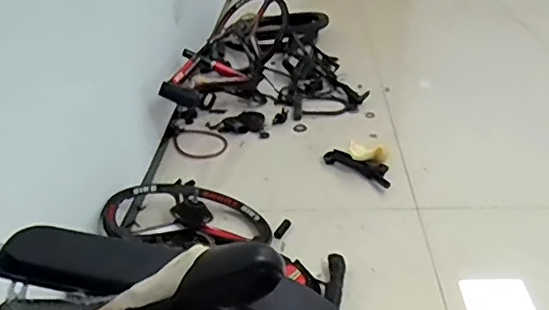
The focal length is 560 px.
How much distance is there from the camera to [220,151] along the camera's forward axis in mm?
1942

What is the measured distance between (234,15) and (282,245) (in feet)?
4.652

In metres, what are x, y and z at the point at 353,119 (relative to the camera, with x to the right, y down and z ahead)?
(0.286, -0.128, 2.026)

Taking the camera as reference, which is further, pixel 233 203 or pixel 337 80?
pixel 337 80

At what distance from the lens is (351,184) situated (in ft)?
5.574

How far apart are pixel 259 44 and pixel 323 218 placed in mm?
1115

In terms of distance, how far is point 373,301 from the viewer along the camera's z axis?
1.255 meters

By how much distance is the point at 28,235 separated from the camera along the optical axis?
17.19 inches

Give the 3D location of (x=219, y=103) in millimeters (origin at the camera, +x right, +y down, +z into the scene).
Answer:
(-222, -206, 2250)

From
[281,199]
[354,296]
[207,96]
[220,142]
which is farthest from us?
[207,96]

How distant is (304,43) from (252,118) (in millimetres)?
512

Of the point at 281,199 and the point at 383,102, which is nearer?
the point at 281,199

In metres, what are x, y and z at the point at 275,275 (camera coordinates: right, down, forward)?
(0.001, 0.071, 0.331)

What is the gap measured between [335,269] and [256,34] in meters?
1.382

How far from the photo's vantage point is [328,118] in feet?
6.739

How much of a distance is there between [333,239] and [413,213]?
0.850ft

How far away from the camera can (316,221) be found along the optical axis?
61.47 inches

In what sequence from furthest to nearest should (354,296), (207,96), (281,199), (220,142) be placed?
(207,96), (220,142), (281,199), (354,296)

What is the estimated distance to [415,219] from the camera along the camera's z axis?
152.3 centimetres

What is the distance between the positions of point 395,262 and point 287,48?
4.480ft

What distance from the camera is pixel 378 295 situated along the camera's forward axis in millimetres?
1268

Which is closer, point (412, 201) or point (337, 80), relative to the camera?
point (412, 201)

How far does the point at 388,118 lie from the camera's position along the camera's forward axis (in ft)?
6.726
